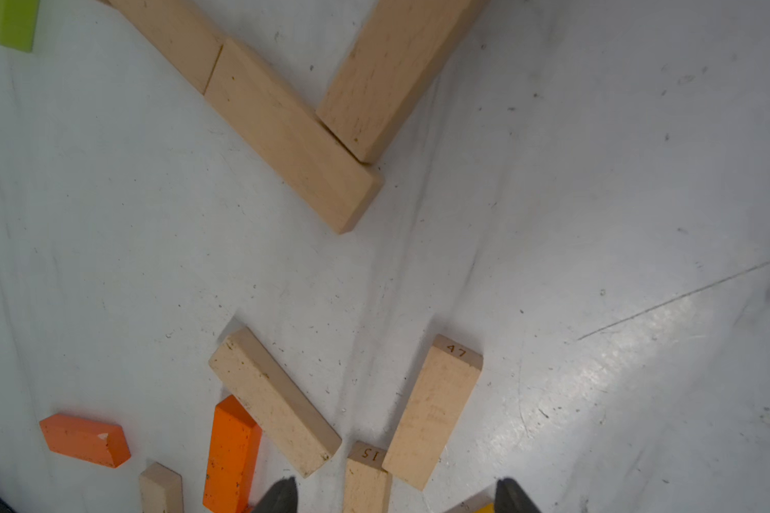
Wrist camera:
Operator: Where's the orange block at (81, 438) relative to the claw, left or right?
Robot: left
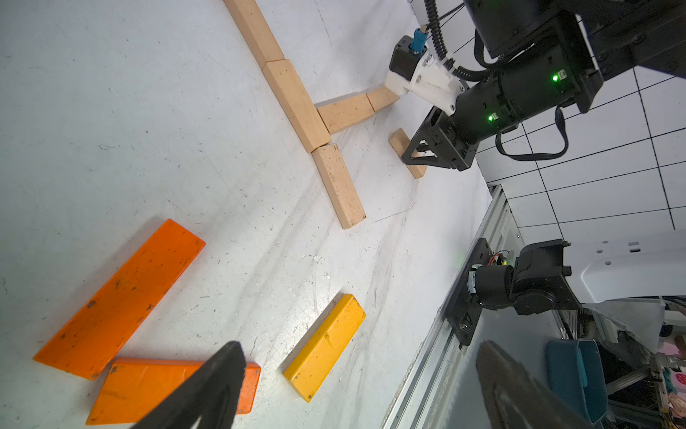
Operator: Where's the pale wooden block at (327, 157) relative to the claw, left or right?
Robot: left
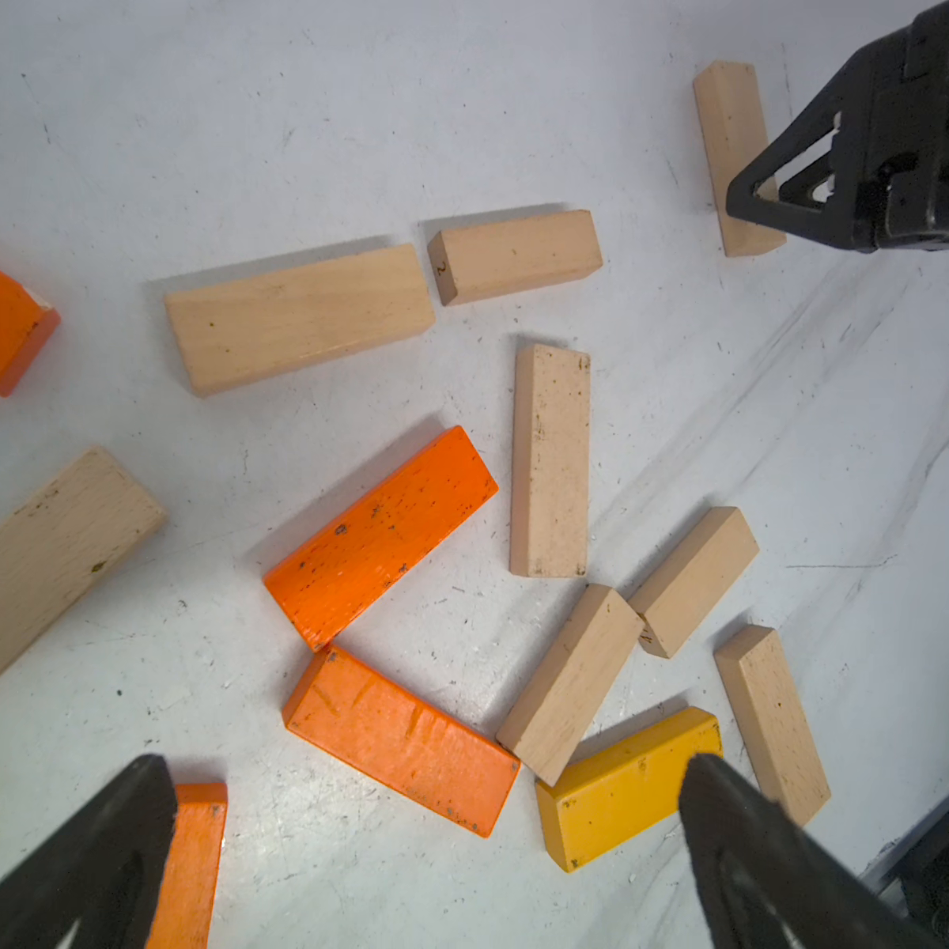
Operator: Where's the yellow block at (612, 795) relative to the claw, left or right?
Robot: right
